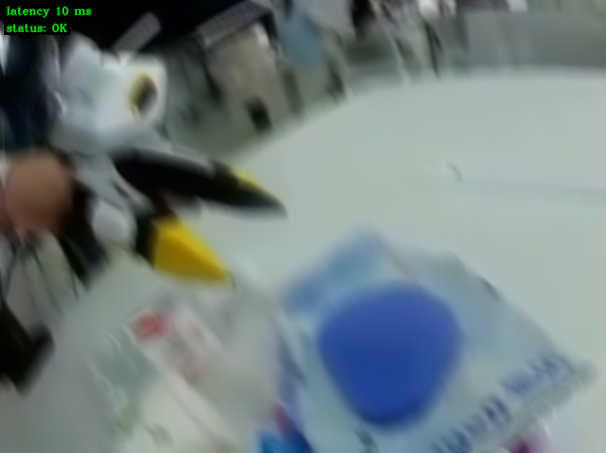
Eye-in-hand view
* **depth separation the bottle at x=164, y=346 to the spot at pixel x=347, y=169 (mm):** 256
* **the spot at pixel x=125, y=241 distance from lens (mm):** 193
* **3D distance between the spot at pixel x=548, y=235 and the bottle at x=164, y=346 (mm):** 302
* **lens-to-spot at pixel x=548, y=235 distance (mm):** 257
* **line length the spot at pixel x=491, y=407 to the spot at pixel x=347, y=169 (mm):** 424
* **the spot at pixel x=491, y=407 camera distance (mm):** 119
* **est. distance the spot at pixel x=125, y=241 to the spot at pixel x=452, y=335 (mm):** 176
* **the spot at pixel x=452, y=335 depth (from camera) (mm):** 172
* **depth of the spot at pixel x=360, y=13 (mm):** 2552
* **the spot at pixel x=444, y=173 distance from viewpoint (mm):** 407
